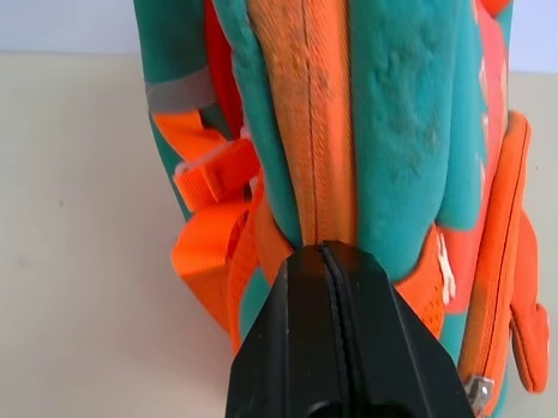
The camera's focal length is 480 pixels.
> Distance of the spot at x=205, y=111 from camera < 3 inches? Yes or no?
No.
> How far from the camera would you say the spot at x=347, y=147 is in inches?
3.4 inches.
> Is it the spot at x=437, y=260 or the spot at x=354, y=288 that's closer to the camera?
Closer: the spot at x=354, y=288
> Estimate how far from the lens the spot at x=292, y=62 is. (Unit: inches)
Close to 3.2 inches.
> Depth reading at the spot at x=385, y=84 in inches?
It's about 3.2 inches away.
> Find the distance between the spot at x=430, y=40 and the camera. (Unit: inches)
Maybe 3.1 inches.
> Can you estimate how far the spot at x=205, y=111 is from the spot at x=430, y=40 in inches?
Around 5.1 inches, point to point.
